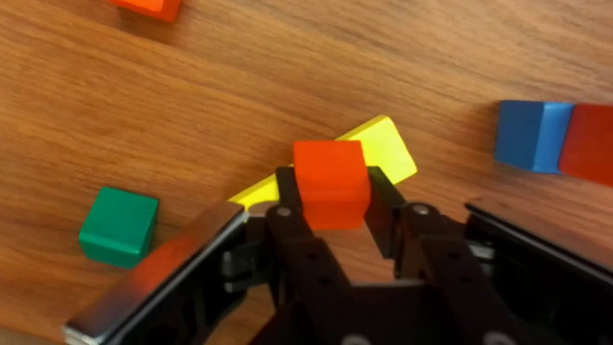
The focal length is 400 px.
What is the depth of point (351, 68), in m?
0.196
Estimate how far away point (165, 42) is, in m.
0.195
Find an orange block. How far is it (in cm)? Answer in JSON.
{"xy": [332, 178], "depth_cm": 15.9}
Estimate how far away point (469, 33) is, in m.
0.193
